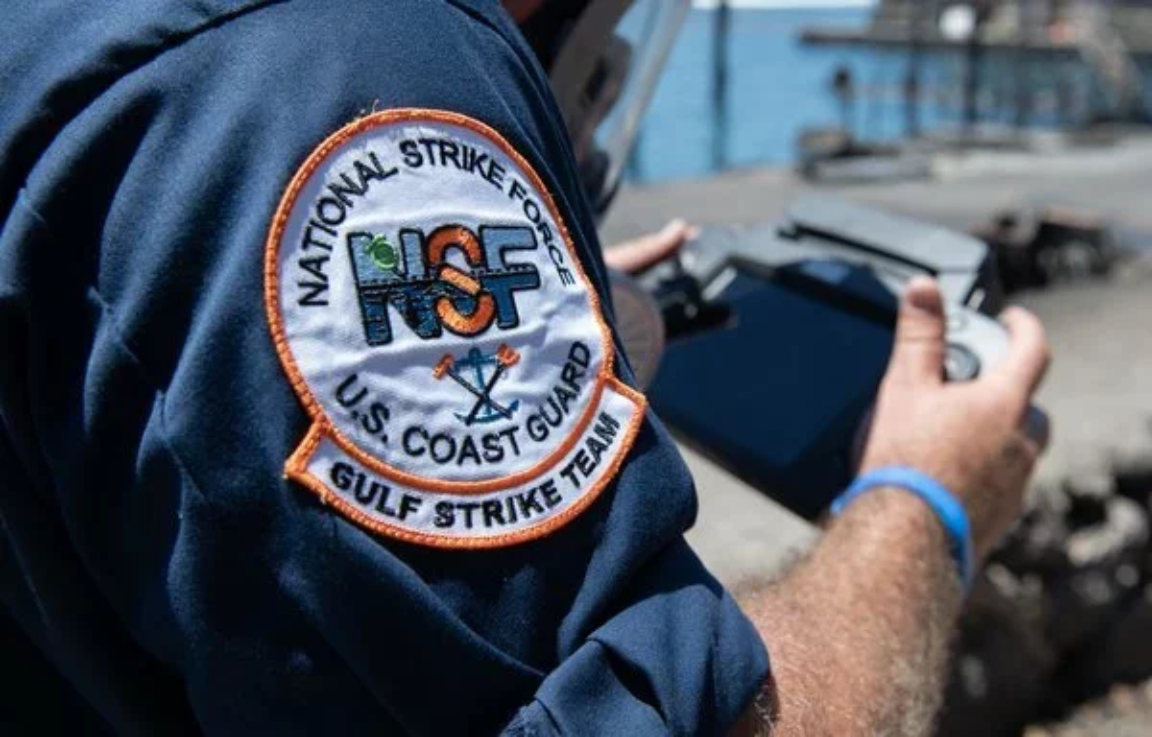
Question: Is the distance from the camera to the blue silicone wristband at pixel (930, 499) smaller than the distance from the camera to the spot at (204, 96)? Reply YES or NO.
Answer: NO.

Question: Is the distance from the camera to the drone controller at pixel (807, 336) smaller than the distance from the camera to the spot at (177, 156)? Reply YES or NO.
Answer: NO.

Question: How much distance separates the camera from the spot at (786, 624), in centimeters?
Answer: Roughly 82.3 centimeters.

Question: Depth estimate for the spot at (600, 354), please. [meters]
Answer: Roughly 0.718 meters.

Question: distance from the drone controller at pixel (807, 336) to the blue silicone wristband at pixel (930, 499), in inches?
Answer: Roughly 5.4 inches.

